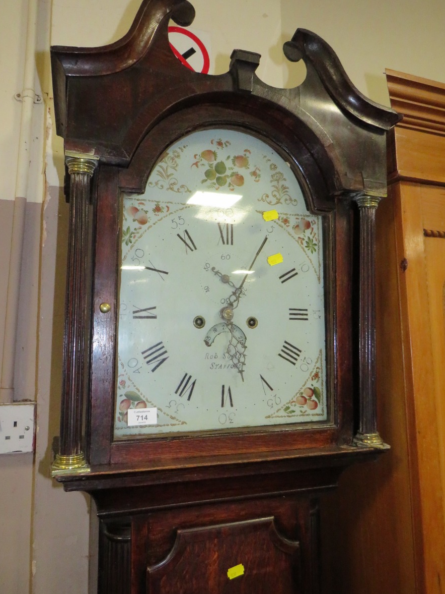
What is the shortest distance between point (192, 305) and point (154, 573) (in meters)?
0.44

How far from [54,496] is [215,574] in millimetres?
425

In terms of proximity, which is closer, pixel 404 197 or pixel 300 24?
pixel 404 197

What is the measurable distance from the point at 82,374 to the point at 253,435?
309 mm

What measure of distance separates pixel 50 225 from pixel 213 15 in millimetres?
727

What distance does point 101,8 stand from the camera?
115 cm

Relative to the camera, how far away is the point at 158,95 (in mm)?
786

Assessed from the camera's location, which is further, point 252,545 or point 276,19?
point 276,19

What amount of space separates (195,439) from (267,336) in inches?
8.9

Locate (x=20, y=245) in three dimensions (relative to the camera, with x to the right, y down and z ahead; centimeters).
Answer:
(-46, -12, 106)

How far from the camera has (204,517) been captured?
800mm

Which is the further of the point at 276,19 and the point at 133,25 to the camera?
the point at 276,19

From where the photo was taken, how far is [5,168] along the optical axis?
1.09 metres

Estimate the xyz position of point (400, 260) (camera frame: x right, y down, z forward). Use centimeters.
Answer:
(35, -7, 92)

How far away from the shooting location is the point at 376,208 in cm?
90

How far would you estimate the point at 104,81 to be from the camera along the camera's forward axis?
2.51ft

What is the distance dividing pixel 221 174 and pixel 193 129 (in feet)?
0.31

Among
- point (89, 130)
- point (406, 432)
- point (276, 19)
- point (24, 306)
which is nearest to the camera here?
point (89, 130)

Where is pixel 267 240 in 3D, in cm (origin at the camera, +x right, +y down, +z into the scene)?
(8, -11, 88)

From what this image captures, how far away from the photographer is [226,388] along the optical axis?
82 cm

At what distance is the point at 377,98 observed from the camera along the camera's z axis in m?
1.49

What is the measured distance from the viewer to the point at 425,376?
2.90ft

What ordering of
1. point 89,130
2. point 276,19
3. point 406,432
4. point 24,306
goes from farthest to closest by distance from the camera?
point 276,19, point 24,306, point 406,432, point 89,130
